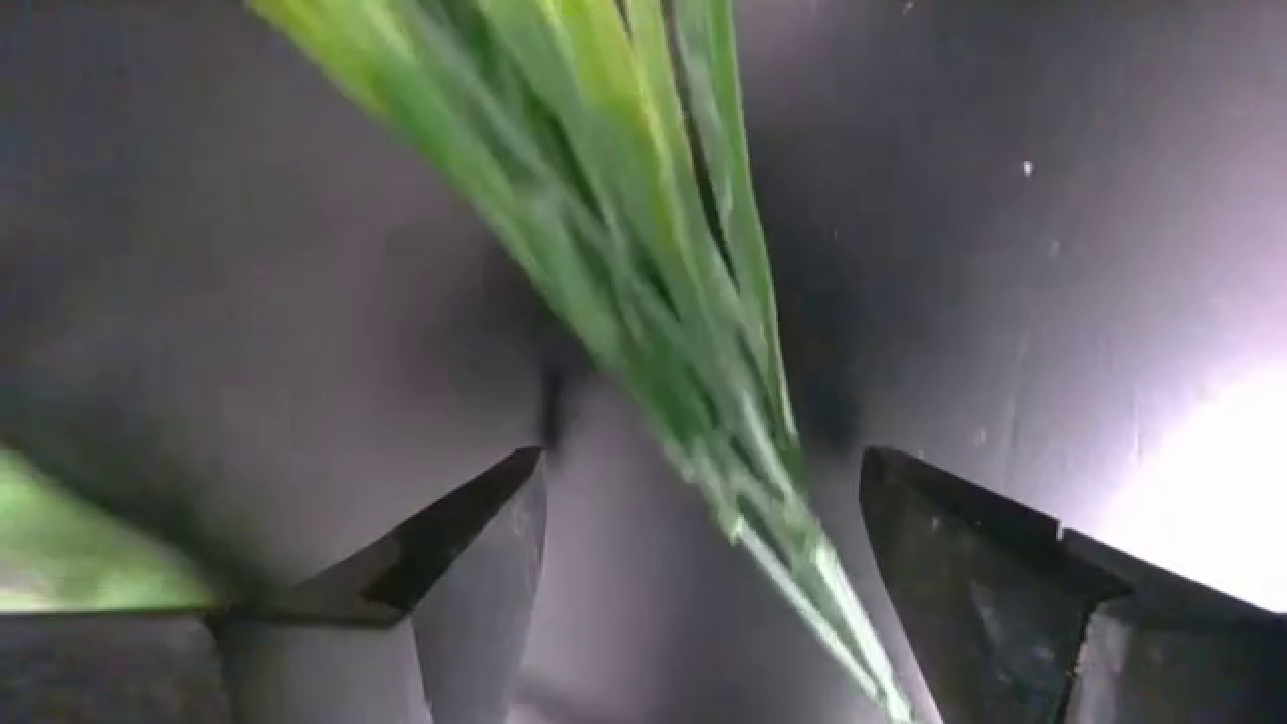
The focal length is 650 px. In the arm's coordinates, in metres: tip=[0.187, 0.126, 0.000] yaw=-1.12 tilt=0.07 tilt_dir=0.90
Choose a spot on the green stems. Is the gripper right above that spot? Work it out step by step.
Green stems: at (664, 302)
Going straight down, the gripper lands at: (720, 474)
Gap right in the picture ~ -0.010 m
Gap up in the picture ~ 0.030 m
Picture right, in the arm's axes = (cos(yaw), sin(yaw)) = (cos(-1.12), sin(-1.12)) = (0.436, -0.900)
Picture up, in the arm's axes = (-sin(yaw), cos(yaw)) = (0.900, 0.436)
Move = gap right * picture right + gap up * picture up = -0.010 * (0.436, -0.900) + 0.030 * (0.900, 0.436) = (0.023, 0.022) m
Target = tip + move = (0.187, 0.126) + (0.023, 0.022) = (0.210, 0.148) m
Distance to move = sqrt(0.023**2 + 0.022**2) = 0.032 m
Lined up (within 0.02 m)? 0.032 >= 0.02, so no
